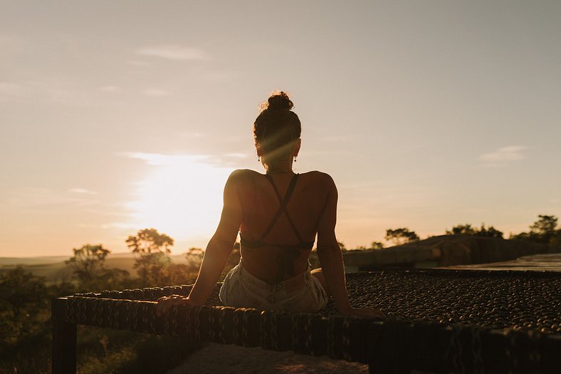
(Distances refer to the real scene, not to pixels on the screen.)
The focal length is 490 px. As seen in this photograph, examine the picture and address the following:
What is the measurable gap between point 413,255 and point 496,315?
6.40 m

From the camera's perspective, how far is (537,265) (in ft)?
28.6

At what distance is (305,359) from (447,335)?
31.1 ft

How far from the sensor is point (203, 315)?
2.48m

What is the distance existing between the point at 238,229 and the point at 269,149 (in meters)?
0.52

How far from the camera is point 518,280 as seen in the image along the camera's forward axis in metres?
5.77

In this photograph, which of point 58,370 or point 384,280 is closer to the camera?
point 58,370

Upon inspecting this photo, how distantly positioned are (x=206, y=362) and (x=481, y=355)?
1009 centimetres

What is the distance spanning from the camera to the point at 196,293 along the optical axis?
8.91 feet

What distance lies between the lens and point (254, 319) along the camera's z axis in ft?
7.59

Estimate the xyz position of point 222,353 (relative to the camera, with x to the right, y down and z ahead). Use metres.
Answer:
(-1.36, 3.91, 11.42)

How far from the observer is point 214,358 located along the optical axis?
36.8ft

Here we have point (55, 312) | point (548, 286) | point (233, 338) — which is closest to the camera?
point (233, 338)

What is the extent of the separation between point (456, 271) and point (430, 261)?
3565mm

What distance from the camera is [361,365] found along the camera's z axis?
9.36 m

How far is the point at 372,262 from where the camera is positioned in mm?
9516

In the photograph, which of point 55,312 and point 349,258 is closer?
point 55,312

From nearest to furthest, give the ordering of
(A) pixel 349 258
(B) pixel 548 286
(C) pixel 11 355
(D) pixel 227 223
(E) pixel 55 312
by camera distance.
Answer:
(D) pixel 227 223, (E) pixel 55 312, (B) pixel 548 286, (A) pixel 349 258, (C) pixel 11 355

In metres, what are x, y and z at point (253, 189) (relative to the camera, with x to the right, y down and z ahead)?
(-0.16, 0.02, 2.89)

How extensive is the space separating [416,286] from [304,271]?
251 cm

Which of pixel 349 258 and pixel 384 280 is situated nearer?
pixel 384 280

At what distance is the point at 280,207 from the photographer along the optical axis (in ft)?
9.54

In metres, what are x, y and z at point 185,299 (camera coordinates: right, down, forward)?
(-0.53, 0.63, 2.71)
